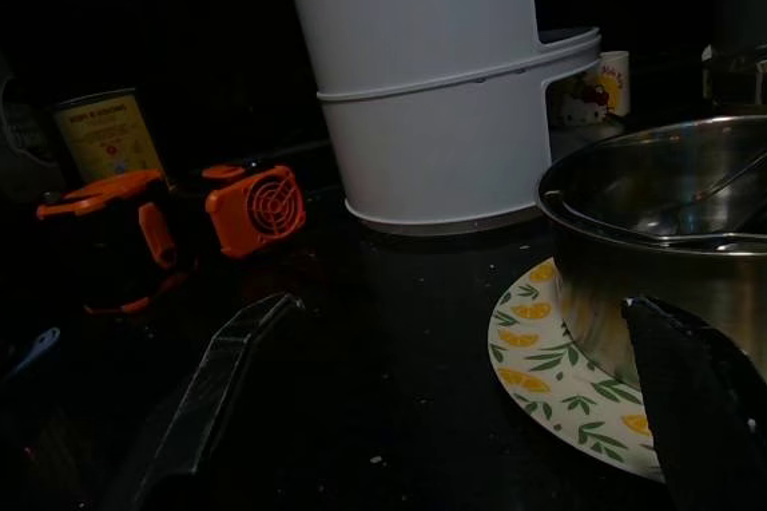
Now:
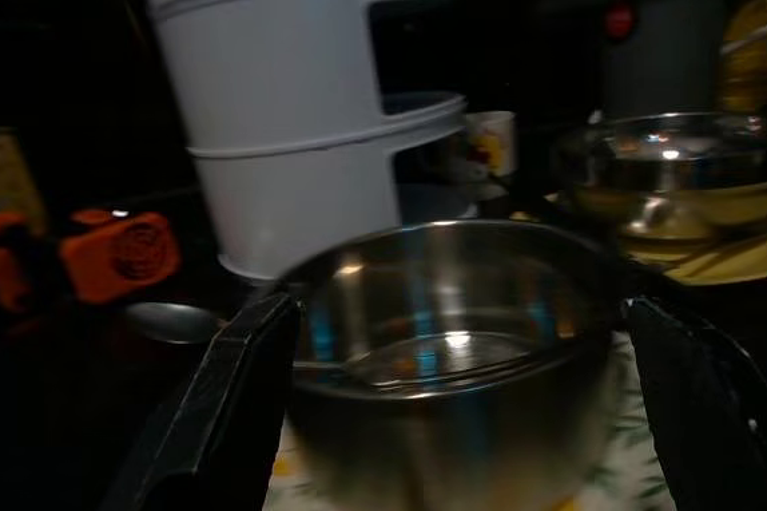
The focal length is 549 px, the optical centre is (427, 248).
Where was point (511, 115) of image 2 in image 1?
[625, 54]
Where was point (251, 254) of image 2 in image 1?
[394, 200]
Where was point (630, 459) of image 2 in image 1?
out of view
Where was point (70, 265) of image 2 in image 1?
[213, 219]
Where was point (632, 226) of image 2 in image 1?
out of view
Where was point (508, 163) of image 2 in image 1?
[624, 103]
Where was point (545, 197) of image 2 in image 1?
hidden
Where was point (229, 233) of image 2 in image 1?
[368, 180]
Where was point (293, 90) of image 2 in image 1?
[451, 18]
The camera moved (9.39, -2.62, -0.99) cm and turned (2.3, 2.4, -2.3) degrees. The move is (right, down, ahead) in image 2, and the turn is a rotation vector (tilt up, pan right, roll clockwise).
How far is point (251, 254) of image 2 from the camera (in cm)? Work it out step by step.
Same point in image 1: (394, 200)
Lens distortion: small
Without the rotation = (394, 200) rotated by (-2.3, -2.4, 2.3) degrees = (372, 220)
Disparity in x = 372 − 251 = 121 px
Pixels from centre = 372 − 427 = -55 px
Depth = (focal length × move right − pixels from centre × move ahead) / disparity = (549 × 9.39 − (-55) × (-0.99)) / 121 = (5155.11 − 54.45) / 121 = 5100.66 / 121 = 42.2 cm
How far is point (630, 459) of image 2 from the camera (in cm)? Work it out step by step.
Same point in image 1: out of view, so can't triangulate
Depth by eye ≈ 19.4 cm
